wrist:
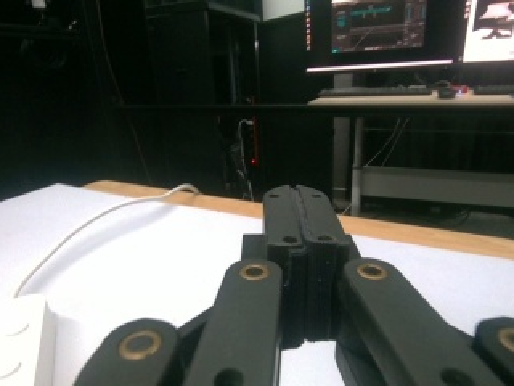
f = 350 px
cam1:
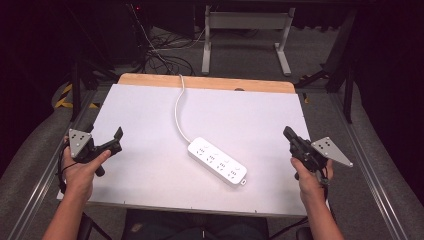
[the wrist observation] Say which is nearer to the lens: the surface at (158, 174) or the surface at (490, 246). the surface at (490, 246)
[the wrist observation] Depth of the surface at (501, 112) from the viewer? about 39.8 inches
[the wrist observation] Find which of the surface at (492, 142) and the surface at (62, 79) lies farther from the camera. the surface at (492, 142)
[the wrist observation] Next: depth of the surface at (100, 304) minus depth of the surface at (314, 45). about -50.7 inches
